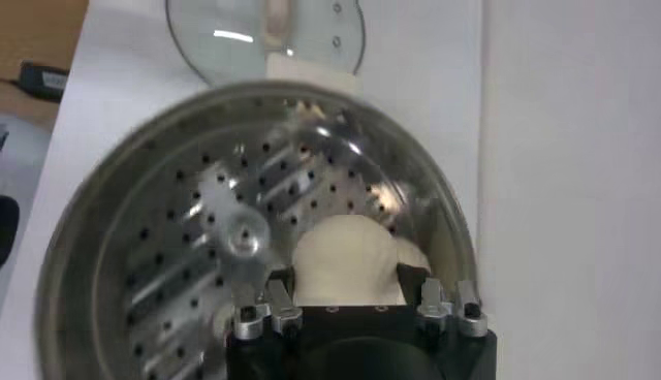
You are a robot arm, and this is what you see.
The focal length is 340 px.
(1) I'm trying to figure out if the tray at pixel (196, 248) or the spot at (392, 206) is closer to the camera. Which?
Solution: the tray at pixel (196, 248)
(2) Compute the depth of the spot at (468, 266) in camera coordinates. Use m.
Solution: 0.276 m
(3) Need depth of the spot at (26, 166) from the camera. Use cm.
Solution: 75.1 cm
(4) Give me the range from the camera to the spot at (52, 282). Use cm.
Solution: 19.1 cm
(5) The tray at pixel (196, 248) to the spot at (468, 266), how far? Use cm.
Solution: 22.3 cm
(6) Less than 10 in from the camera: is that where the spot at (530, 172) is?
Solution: no
